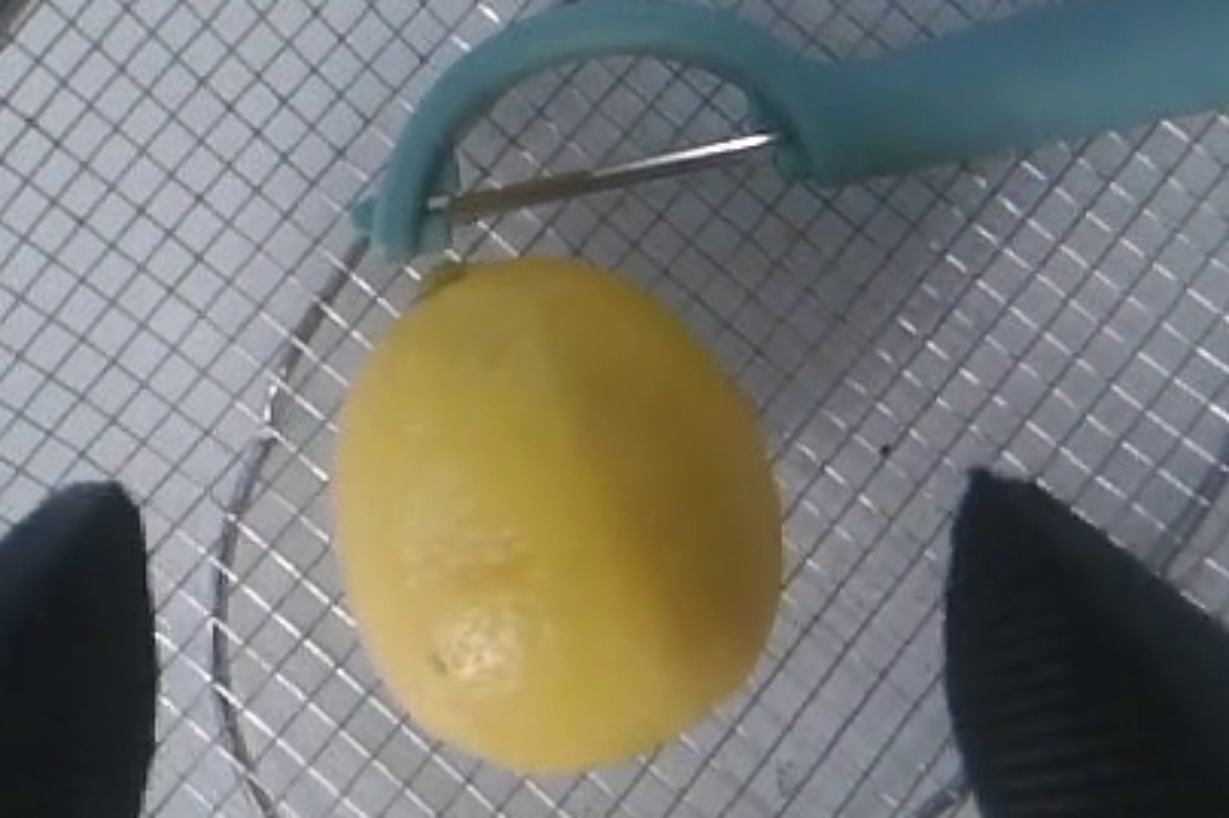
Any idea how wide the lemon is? It's about 5.6 cm across.
